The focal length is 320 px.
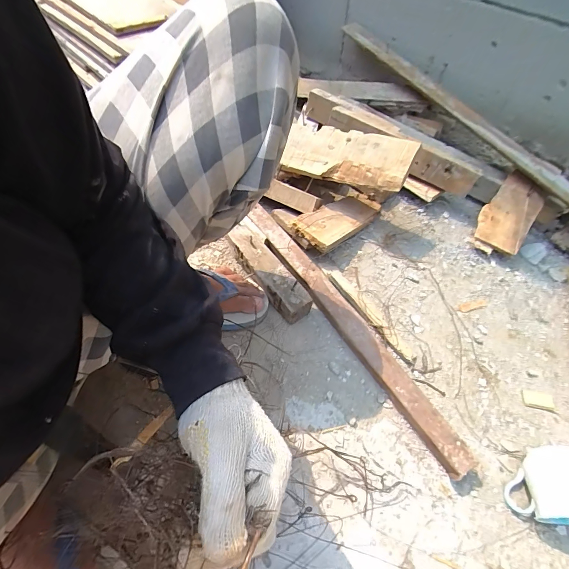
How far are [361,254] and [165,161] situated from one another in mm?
426

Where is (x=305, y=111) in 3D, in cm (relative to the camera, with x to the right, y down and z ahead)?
(5.1, -41.9, 77.5)

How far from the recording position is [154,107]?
0.890ft

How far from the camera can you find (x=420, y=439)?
17.30 inches

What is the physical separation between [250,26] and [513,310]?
575mm

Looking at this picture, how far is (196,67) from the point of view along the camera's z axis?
0.859 ft

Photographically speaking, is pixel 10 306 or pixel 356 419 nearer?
pixel 10 306

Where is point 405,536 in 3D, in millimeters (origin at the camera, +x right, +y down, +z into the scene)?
(143, 298, 378)

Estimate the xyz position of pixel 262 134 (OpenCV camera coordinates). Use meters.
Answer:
(-0.019, -0.134, 0.287)

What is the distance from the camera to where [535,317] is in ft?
1.798

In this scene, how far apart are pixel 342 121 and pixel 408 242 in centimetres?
29.7

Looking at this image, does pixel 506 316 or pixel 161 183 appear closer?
pixel 161 183

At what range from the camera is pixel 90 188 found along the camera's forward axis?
0.707ft

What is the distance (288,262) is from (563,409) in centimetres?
46.4

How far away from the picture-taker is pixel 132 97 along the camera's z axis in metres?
0.276

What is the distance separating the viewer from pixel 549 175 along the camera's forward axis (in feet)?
1.912

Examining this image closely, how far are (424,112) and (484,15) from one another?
0.190 meters

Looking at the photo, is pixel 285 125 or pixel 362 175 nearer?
pixel 285 125

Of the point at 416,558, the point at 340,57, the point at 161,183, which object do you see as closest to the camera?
the point at 161,183

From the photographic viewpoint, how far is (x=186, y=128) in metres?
0.267

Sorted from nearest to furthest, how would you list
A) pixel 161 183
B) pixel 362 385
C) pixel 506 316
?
1. pixel 161 183
2. pixel 362 385
3. pixel 506 316

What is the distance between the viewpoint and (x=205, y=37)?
0.844 ft

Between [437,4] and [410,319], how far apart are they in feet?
1.840
